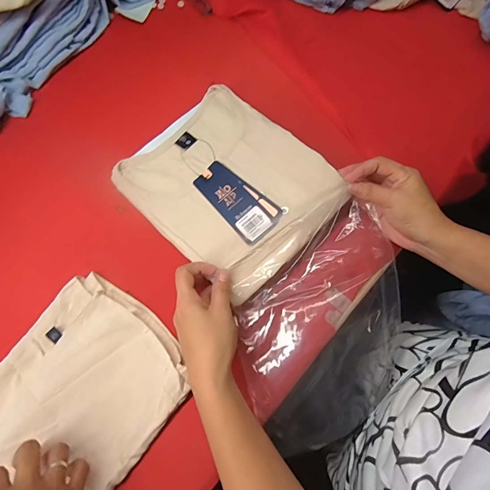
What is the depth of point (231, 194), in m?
0.409
